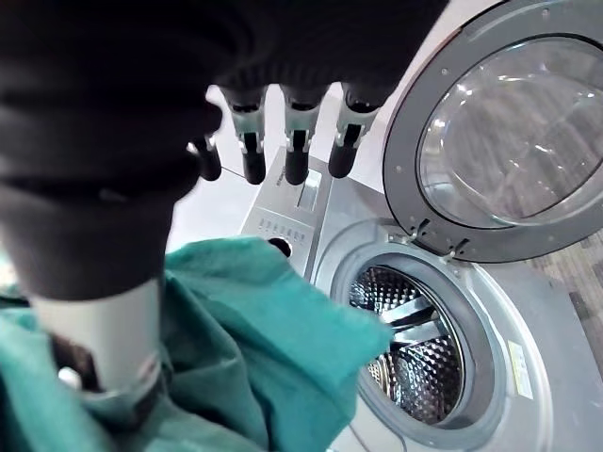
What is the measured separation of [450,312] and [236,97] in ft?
1.960

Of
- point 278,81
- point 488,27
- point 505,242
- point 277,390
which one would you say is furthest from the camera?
point 505,242

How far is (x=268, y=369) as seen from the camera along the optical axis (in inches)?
4.48

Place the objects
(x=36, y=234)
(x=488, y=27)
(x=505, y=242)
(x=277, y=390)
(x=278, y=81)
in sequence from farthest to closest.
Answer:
1. (x=505, y=242)
2. (x=488, y=27)
3. (x=277, y=390)
4. (x=278, y=81)
5. (x=36, y=234)

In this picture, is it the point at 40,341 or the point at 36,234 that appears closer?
the point at 36,234

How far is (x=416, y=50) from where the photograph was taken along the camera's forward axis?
3.11 inches

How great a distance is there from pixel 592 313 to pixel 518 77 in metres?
0.602

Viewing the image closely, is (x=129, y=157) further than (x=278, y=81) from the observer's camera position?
No

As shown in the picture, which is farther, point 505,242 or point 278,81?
point 505,242

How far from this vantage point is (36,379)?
0.072 meters

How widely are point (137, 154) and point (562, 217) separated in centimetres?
63.7

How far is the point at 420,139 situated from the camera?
46.1 centimetres

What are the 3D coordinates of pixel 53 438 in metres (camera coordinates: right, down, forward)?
(-0.057, 0.046, 0.069)

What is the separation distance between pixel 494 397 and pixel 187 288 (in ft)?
1.858

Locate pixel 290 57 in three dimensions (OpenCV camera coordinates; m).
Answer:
(-0.001, -0.043, 0.068)

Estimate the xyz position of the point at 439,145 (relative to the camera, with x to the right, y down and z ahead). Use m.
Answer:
(0.231, -0.156, 0.474)

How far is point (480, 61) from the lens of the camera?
390 mm

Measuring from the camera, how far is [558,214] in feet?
1.603

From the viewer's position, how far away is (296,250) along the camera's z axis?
1.529 ft

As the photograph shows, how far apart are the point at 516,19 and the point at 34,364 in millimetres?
526

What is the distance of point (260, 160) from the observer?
185 millimetres

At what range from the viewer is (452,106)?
437 mm

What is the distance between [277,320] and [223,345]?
0.029m
